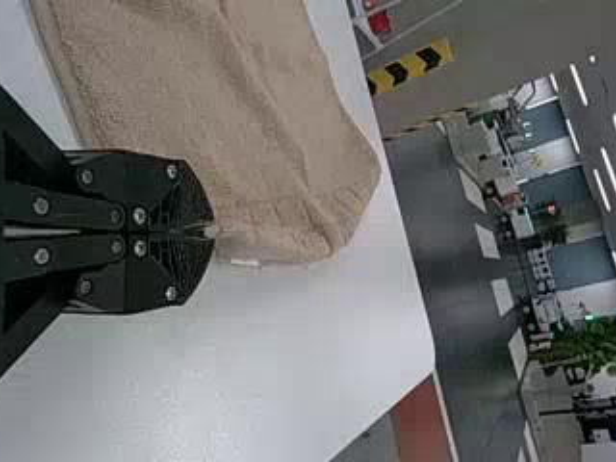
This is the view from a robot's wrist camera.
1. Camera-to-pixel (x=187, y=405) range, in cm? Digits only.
24
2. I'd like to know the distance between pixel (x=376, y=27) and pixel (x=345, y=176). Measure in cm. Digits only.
196
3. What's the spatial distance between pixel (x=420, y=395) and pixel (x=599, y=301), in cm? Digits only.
1009
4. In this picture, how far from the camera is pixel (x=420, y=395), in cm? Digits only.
266
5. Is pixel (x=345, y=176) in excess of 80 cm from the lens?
No.
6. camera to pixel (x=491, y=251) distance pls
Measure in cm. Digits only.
702
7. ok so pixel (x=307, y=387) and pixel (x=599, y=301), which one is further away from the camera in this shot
pixel (x=599, y=301)
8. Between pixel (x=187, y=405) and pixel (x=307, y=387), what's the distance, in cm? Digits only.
11
